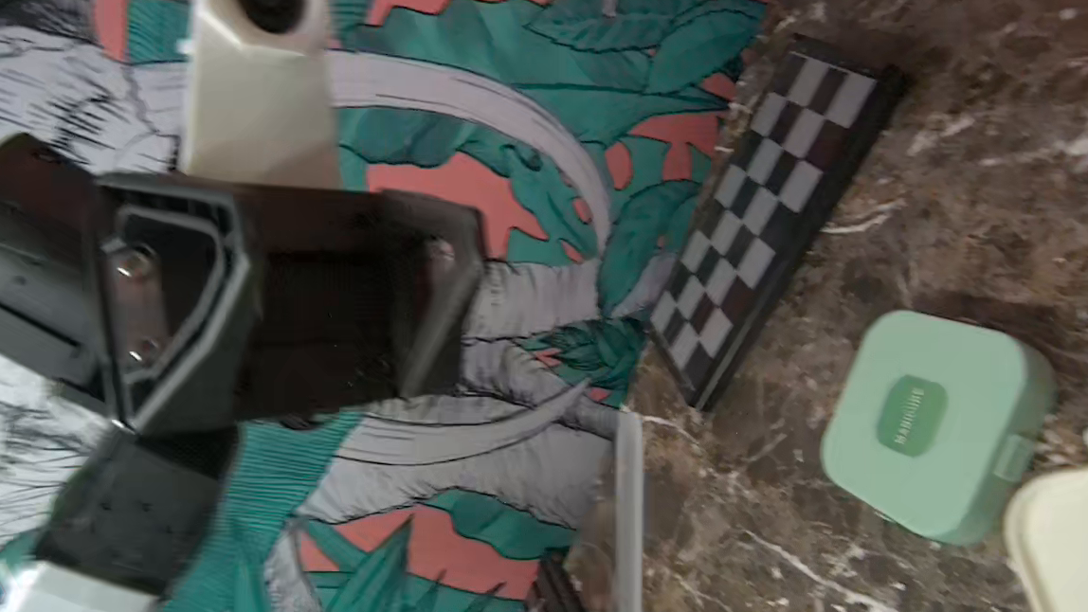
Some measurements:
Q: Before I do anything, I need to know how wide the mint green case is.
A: about 10.8cm
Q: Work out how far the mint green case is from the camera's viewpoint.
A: about 34.0cm
